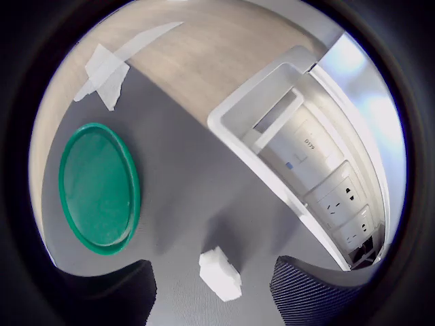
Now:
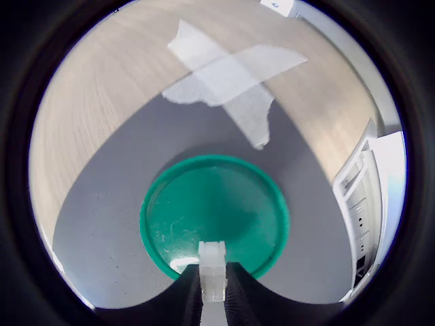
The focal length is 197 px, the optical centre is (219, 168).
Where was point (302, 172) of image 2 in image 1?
[150, 118]
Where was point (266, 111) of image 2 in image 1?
[122, 80]
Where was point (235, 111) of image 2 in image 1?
[102, 90]
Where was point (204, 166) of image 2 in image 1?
[80, 136]
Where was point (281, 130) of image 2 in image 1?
[131, 88]
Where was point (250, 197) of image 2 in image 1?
[102, 153]
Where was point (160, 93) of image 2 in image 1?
[72, 99]
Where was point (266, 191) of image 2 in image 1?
[112, 144]
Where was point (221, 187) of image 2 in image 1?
[86, 149]
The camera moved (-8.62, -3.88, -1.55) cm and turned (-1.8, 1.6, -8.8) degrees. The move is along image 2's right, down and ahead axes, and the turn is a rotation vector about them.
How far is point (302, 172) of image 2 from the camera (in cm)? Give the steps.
In image 1: (150, 118)
Lens distortion: too large to triangulate
Depth ≈ 11.0 cm
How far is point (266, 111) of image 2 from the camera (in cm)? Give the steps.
In image 1: (122, 80)
Lens distortion: too large to triangulate
Depth ≈ 10.9 cm
